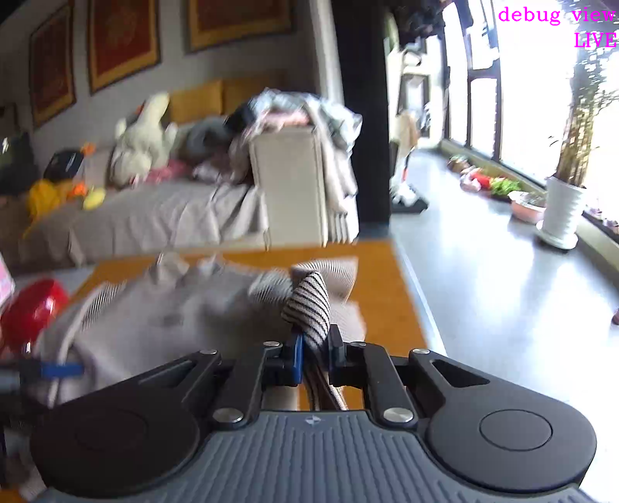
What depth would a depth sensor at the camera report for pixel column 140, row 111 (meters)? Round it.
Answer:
about 1.4 m
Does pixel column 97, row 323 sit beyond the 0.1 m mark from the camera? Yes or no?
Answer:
yes
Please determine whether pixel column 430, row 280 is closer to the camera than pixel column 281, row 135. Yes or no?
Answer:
no
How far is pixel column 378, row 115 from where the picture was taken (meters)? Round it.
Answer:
about 1.3 m
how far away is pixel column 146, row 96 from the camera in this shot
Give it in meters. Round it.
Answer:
about 1.5 m
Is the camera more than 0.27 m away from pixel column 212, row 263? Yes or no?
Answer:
yes
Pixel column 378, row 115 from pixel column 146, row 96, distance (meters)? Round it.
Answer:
about 1.6 m
